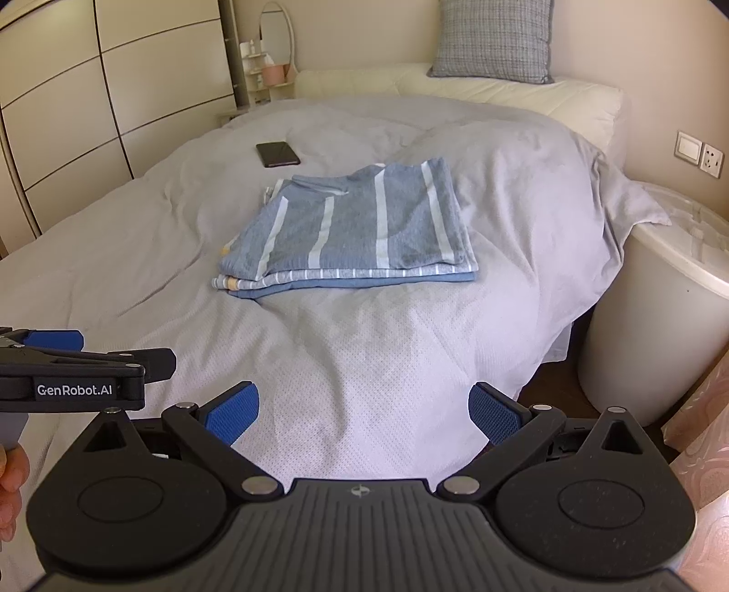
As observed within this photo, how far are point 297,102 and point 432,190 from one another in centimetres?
103.5

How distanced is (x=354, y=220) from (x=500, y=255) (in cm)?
19.8

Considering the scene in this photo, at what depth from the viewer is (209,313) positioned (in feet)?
1.245

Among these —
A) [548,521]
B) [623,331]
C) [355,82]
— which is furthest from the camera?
[355,82]

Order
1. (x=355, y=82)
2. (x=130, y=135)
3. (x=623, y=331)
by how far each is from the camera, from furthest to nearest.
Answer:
(x=130, y=135) → (x=355, y=82) → (x=623, y=331)

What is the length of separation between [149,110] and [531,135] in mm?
2161

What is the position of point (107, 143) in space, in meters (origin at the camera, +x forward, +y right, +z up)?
(1.461, -1.597, 1.033)

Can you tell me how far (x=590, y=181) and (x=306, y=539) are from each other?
2.502ft

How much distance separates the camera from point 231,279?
39.9 cm

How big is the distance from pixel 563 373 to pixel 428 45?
1203 mm

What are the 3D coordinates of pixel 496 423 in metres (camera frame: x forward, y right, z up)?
(0.108, 0.045, -0.039)

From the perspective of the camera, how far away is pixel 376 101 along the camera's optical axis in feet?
2.997

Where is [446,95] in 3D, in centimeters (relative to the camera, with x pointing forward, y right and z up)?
(86.7, 24.4, 65.4)

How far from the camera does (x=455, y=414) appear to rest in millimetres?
348

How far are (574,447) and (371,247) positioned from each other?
12.97 inches

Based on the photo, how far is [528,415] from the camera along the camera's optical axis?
0.092 m

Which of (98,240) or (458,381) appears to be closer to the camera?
(458,381)

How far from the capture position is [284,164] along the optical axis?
63.5 centimetres

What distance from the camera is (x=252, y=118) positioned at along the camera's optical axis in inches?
45.08

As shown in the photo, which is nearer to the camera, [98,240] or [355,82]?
[98,240]

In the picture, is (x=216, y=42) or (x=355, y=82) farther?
(x=216, y=42)

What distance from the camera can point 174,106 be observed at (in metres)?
1.643

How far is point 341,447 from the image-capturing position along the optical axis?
265mm
